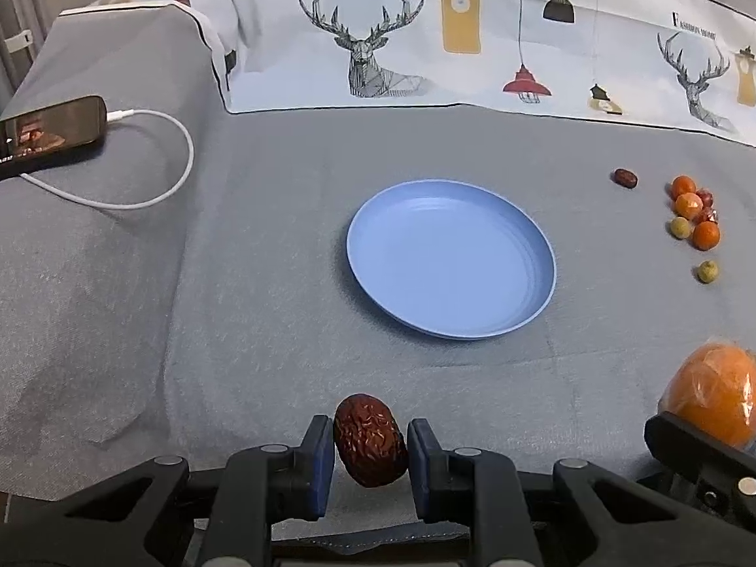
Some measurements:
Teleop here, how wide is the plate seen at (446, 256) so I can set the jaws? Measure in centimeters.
Roughly 19.9 cm
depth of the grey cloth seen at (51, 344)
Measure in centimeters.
Roughly 23.6 cm
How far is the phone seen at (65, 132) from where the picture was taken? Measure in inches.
Roughly 11.6 in
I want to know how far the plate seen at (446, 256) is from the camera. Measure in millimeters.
Roughly 462 mm
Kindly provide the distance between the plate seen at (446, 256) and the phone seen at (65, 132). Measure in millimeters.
Roughly 355 mm
